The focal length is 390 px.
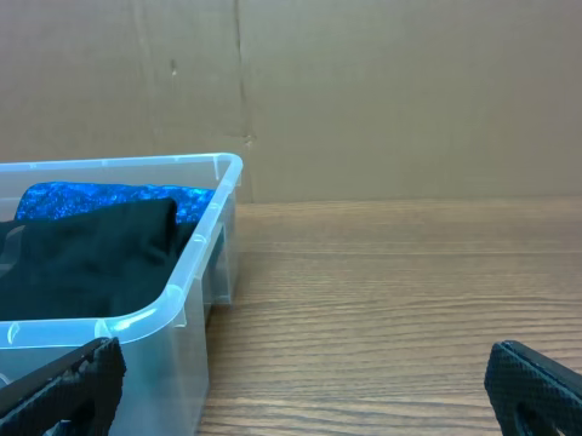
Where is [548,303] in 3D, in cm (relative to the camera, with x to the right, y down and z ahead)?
(25.6, 8.5, 38.0)

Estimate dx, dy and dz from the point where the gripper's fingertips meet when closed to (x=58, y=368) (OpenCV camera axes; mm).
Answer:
(-47, -6, -19)

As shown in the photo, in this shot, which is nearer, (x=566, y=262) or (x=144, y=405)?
(x=144, y=405)

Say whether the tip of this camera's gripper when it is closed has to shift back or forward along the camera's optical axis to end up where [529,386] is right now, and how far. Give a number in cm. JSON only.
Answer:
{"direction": "back", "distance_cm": 1.9}

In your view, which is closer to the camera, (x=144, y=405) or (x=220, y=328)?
(x=144, y=405)

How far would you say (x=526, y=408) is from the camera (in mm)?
78

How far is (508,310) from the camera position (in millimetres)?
375

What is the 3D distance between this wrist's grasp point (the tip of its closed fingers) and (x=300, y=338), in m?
0.28

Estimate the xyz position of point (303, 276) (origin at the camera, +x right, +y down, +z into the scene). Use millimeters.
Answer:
(15, 67, 451)

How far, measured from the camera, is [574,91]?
1.798 ft

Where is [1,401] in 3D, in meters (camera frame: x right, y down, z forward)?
(-0.046, 0.029, 0.064)

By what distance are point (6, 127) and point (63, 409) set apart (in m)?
0.71

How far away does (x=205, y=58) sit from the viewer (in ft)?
1.85

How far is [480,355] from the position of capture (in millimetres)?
327

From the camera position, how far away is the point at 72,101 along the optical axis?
604 millimetres

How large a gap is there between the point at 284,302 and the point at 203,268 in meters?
0.17

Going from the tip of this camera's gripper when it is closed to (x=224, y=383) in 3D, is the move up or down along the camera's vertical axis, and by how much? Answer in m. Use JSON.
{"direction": "down", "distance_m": 0.100}

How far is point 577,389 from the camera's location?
65mm

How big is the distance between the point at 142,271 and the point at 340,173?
1.340 feet

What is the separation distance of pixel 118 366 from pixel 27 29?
64.8 cm

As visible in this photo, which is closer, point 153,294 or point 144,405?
point 144,405

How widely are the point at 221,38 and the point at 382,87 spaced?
23.9cm

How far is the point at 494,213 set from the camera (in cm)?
56.1

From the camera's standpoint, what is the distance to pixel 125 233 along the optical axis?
285mm

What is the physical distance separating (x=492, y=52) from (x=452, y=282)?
339mm

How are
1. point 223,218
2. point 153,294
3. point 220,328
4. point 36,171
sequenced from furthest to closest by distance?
point 36,171 → point 220,328 → point 223,218 → point 153,294

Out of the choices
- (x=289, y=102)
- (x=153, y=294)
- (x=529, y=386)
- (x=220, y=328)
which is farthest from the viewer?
(x=289, y=102)
